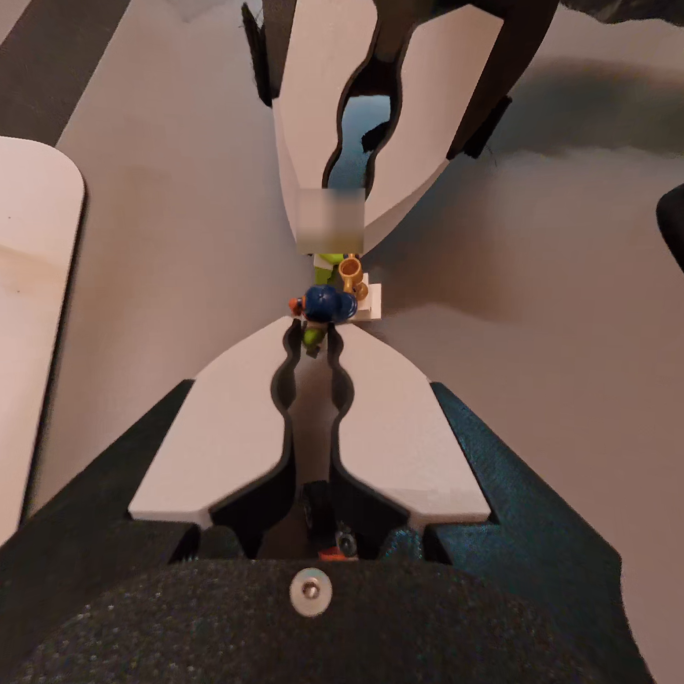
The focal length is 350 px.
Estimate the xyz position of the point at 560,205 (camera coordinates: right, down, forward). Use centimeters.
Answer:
(15.4, -9.7, 26.7)

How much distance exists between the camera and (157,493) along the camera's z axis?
0.063 meters

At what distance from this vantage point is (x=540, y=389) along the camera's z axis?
0.209m

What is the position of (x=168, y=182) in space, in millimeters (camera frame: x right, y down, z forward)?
(-95, -86, 187)

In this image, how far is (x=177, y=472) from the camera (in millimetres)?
67

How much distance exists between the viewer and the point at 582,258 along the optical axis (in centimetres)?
25.5

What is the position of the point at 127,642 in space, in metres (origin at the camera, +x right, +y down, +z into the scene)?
(-0.027, 0.037, 0.041)

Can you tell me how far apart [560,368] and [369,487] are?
0.636 feet

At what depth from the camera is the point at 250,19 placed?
0.130 meters

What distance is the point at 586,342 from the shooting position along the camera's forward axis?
23.0cm

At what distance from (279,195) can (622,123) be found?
1.031ft

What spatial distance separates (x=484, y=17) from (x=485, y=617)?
158 millimetres

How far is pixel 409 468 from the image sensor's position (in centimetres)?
7.2

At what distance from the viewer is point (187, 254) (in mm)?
176

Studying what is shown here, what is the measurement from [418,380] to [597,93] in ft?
1.245

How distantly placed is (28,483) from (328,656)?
0.484ft

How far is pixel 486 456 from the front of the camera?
0.077m

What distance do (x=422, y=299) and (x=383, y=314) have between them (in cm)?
2.7
